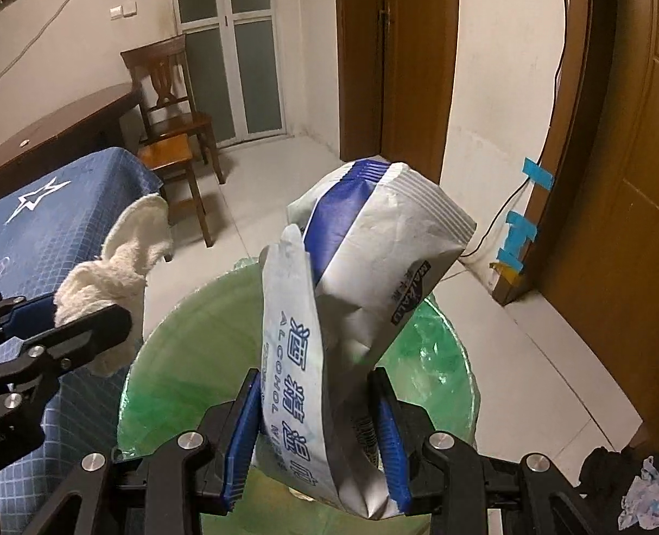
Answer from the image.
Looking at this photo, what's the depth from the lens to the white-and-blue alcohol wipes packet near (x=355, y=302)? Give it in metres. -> Relative to the camera, the white-and-blue alcohol wipes packet near (x=355, y=302) sits at a depth of 0.092m.
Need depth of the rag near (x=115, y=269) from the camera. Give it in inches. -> Looking through the camera, the rag near (x=115, y=269) is about 5.7in away.
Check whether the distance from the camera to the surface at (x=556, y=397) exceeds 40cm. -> Yes
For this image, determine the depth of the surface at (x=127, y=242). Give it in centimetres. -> The surface at (x=127, y=242) lies at roughly 16.3cm from the camera.
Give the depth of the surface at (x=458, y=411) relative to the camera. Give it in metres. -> The camera sees the surface at (x=458, y=411) at a depth of 0.206m.
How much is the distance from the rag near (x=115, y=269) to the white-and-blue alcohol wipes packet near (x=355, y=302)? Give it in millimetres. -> The Euclidean distance from the rag near (x=115, y=269) to the white-and-blue alcohol wipes packet near (x=355, y=302) measures 127mm.
